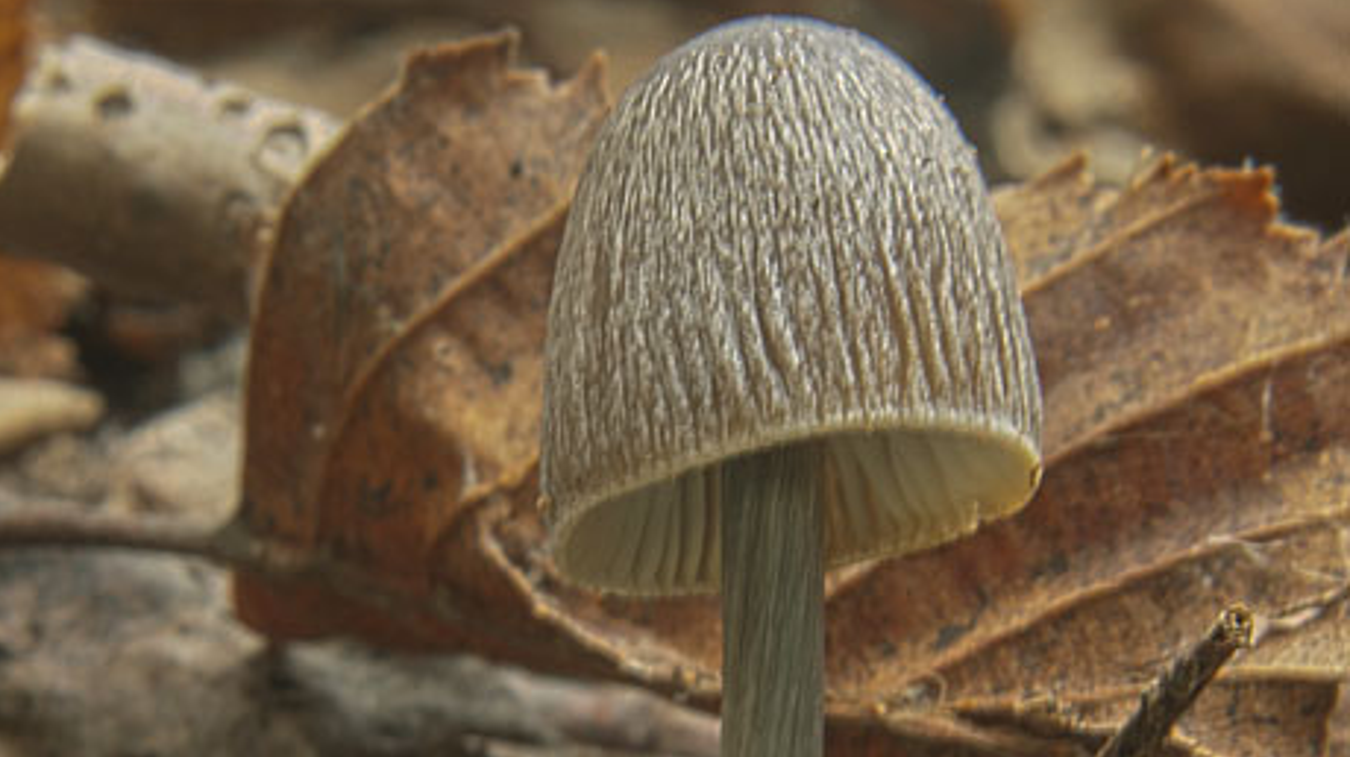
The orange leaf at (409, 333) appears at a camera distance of twelve centimetres.
